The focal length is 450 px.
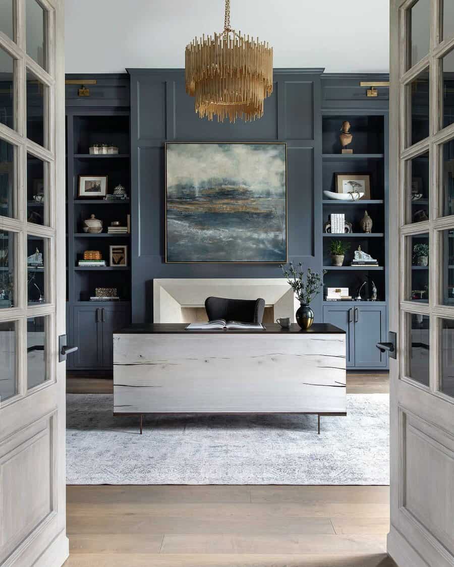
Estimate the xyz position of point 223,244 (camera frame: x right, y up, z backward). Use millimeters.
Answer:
(-43, 442, -5195)

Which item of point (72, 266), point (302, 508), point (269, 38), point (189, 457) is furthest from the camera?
point (72, 266)

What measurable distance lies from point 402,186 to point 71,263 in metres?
4.31

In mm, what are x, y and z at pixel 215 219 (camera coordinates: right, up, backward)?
(-136, 735, -5188)

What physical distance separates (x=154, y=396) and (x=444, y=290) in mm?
2294

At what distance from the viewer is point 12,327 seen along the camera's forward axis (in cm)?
149

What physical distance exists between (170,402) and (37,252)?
1.85 meters

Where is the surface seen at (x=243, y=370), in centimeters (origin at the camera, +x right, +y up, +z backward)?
(12, -62, -324)

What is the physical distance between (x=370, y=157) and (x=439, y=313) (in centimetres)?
423

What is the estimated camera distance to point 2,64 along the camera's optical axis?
4.68ft

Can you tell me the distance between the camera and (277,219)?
17.0ft

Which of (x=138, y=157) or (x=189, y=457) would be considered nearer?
(x=189, y=457)

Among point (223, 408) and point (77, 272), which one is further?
point (77, 272)

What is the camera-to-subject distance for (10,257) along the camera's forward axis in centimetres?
147

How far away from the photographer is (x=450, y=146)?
1.45 m

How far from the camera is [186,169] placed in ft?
16.9

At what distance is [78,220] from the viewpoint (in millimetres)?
5543

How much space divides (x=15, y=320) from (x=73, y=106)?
14.6 ft

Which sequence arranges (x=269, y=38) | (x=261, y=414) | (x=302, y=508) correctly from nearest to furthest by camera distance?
(x=302, y=508), (x=261, y=414), (x=269, y=38)

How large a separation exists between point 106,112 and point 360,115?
2.98 m

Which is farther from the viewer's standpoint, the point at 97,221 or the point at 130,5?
the point at 97,221

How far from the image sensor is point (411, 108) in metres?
1.71

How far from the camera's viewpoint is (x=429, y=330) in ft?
5.17
